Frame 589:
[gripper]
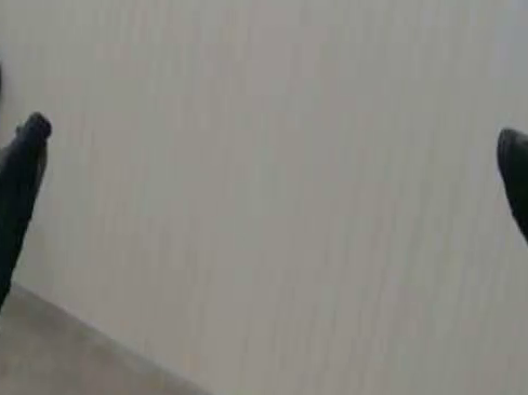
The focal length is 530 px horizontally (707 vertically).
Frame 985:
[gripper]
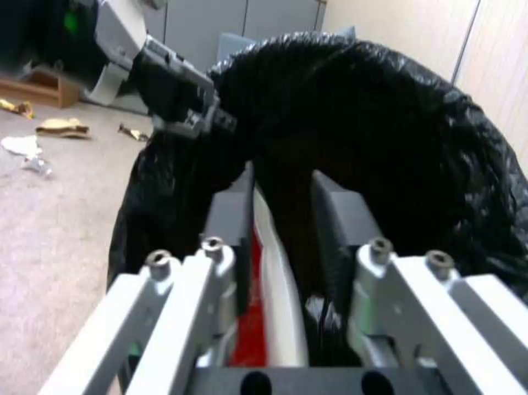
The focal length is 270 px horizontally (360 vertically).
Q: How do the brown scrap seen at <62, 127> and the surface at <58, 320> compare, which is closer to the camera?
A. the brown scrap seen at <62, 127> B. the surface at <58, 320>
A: B. the surface at <58, 320>
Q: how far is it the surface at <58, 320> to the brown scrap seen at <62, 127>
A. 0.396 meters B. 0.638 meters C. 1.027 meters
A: C. 1.027 meters
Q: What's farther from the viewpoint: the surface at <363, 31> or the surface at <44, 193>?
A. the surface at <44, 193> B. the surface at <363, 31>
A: B. the surface at <363, 31>
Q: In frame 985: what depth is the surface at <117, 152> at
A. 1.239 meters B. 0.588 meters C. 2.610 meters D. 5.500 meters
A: A. 1.239 meters
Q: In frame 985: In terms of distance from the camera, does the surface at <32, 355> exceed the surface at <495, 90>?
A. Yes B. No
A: B. No
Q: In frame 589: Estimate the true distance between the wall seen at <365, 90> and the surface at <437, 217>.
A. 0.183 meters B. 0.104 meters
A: A. 0.183 meters
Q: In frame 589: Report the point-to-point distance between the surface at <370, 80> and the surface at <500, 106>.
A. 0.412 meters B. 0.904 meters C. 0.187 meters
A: C. 0.187 meters
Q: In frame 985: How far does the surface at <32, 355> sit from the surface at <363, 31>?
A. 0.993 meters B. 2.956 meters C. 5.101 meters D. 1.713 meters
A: D. 1.713 meters
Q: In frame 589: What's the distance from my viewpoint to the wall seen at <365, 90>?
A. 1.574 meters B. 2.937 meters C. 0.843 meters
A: C. 0.843 meters
